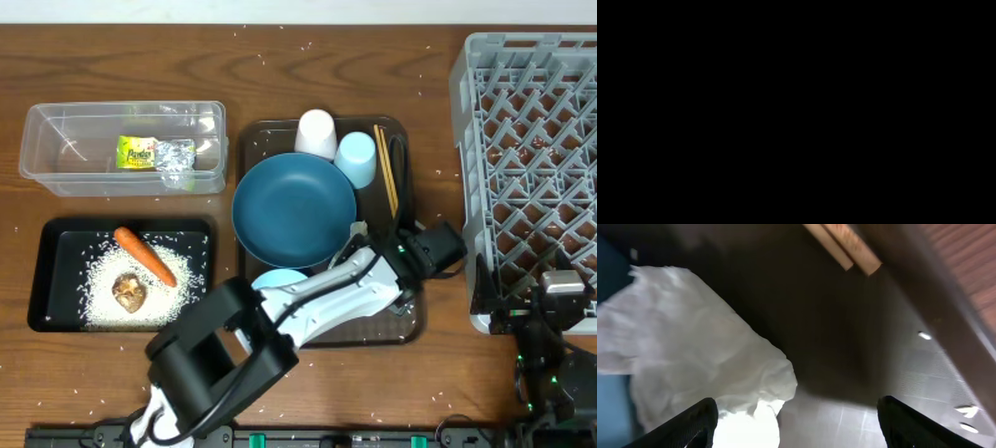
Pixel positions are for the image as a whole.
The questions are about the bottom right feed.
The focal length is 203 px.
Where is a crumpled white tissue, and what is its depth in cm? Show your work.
Pixel: (691, 349)
Opposite edges: (609, 298), (736, 411)
Span in the image = √((736 - 609)² + (411 - 298)²) = 170 px
True span ≈ 6.5 cm
Depth = focal length × true span / span in the image = 203 × 6.5 / 170 = 7.8 cm
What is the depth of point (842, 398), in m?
0.110
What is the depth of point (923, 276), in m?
0.090
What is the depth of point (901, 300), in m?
0.094
